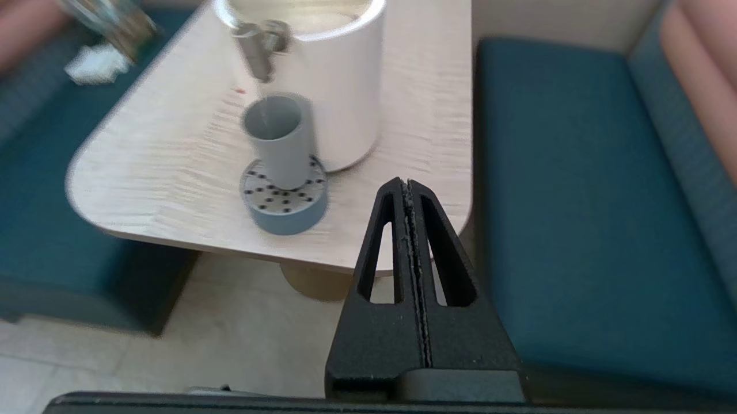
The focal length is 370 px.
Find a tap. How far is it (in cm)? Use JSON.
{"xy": [259, 41], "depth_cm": 37.3}
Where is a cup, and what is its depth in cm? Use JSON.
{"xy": [277, 122], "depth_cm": 48.4}
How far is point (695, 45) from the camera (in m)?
0.96
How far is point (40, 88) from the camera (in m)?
1.12
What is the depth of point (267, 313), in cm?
121.6
